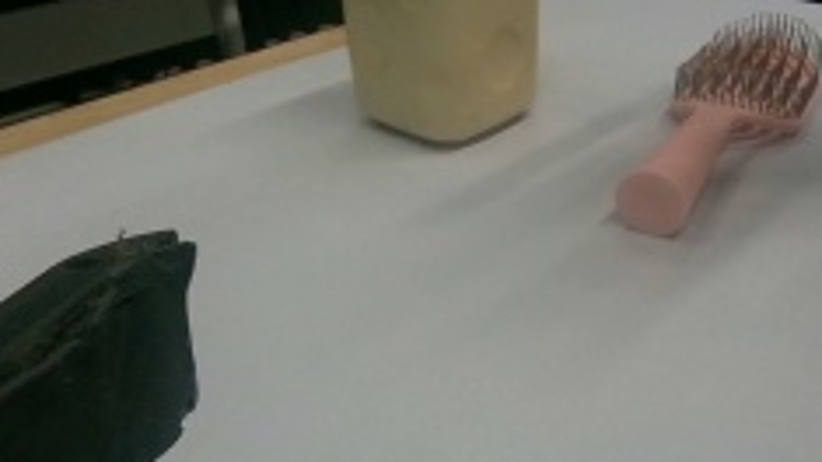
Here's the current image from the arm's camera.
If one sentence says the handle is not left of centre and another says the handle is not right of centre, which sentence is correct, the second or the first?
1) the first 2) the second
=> 1
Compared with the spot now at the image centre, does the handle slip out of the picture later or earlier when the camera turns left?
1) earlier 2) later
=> 1
